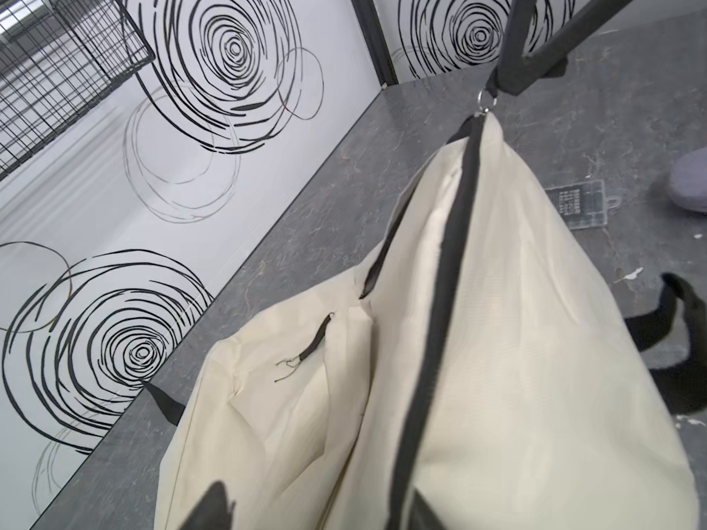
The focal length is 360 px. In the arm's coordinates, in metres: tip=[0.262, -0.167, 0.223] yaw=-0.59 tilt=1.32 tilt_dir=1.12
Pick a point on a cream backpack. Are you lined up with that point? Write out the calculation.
Cream backpack: pixel (427, 427)
Spot straight below the gripper: (340, 512)
Gap right in the picture ≈ 0.031 m
Gap up in the picture ≈ 0.015 m
Picture right, in the arm's axes = (cos(yaw), sin(yaw)) = (cos(-0.59), sin(-0.59)) = (0.831, -0.556)
Picture up, in the arm's axes = (-sin(yaw), cos(yaw)) = (0.556, 0.831)
Move = gap right · picture right + gap up · picture up = 0.031 · (0.831, -0.556) + 0.015 · (0.556, 0.831) = (0.034, -0.005) m
Target = tip + move = (0.262, -0.167) + (0.034, -0.005) = (0.296, -0.172) m
Length of the move = √(0.034² + (-0.005)²) = 0.034 m
Lined up (within 0.02 m)? 0.034 ≥ 0.02, so no
